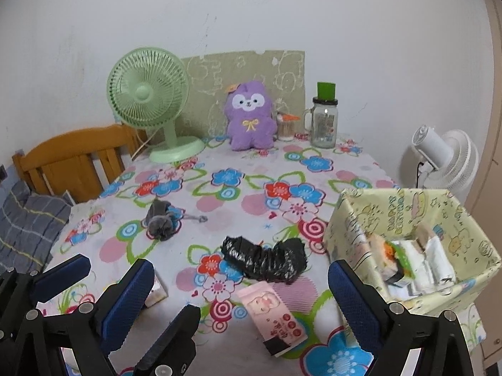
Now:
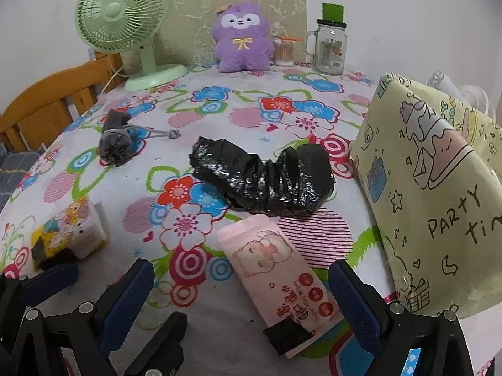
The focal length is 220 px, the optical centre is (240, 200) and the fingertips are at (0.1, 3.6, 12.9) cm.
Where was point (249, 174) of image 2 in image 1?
[256, 258]
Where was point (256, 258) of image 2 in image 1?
[260, 306]
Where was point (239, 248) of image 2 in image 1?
[250, 301]
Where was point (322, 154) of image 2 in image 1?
[300, 246]
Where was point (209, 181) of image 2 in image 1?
[232, 262]
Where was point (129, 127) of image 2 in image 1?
[170, 212]
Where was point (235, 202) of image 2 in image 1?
[248, 275]
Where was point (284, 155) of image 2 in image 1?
[276, 248]
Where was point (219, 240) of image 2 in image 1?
[239, 296]
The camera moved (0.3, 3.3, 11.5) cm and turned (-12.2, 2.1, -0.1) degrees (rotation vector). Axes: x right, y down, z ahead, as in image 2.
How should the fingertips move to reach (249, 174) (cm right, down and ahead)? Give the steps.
In image 1: (256, 258)
Lens distortion: too large to triangulate
Depth ~ 14.9 cm
Right of the camera = (x - centre x) * depth / focal length = (249 - 240) * 14.9 / 220 = 0.6 cm
Down from the camera = (y - centre y) * depth / focal length = (174 - 200) * 14.9 / 220 = -1.8 cm
Offset = (right, down, depth) - fingertips = (0.6, -1.8, 14.9) - (0.1, 3.6, 12.9) = (0.5, -5.4, 2.0) cm
Between the fingers? no
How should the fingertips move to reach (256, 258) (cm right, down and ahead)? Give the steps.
In image 1: (260, 306)
Lens distortion: small
Without the rotation = (260, 306) rotated by (12.2, -2.1, 0.1) degrees = (251, 253)
Disparity in x = 251 - 256 = -5 px, too small to triangulate
Depth ~ 12.9 cm
Right of the camera = (x - centre x) * depth / focal length = (256 - 240) * 12.9 / 220 = 0.9 cm
Down from the camera = (y - centre y) * depth / focal length = (258 - 200) * 12.9 / 220 = 3.4 cm
Offset = (right, down, depth) - fingertips = (0.9, 3.4, 12.9) - (0.1, 3.6, 12.9) = (0.8, -0.2, 0.0) cm
Between the fingers? yes
